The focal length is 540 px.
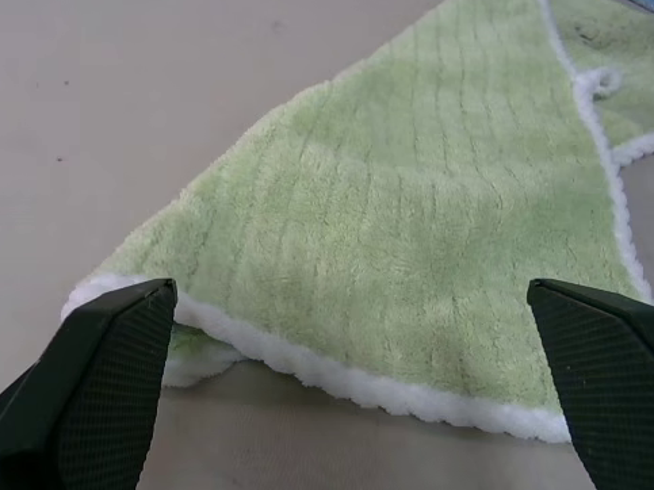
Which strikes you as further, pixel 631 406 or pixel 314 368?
pixel 314 368

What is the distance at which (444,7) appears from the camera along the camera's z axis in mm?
269

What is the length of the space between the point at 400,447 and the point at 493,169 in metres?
0.100

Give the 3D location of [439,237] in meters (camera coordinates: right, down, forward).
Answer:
(0.033, -0.002, 0.161)

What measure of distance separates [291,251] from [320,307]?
0.018 m

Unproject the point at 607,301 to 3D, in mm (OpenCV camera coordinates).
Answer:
(43, 9, 85)

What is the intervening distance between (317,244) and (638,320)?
8.9cm

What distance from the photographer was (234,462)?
13.0 centimetres

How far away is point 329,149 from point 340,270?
1.83 inches

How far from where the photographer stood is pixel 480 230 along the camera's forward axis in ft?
0.544

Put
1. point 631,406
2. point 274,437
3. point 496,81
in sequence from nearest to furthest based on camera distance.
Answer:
point 631,406 → point 274,437 → point 496,81

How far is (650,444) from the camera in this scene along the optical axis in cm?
7.1

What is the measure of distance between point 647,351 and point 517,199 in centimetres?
11.0

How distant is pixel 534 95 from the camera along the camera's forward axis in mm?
226

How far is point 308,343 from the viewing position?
0.136 metres

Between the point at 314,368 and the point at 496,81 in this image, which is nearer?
the point at 314,368

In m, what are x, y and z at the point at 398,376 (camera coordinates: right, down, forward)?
(0.018, 0.034, 0.139)

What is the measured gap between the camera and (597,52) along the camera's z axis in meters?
0.271

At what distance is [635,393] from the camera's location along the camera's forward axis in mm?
74

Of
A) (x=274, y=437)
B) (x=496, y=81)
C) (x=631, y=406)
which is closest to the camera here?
(x=631, y=406)

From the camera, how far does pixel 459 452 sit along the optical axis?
0.466 feet

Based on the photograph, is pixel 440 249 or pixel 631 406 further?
pixel 440 249

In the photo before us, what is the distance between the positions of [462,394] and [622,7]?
0.263 m
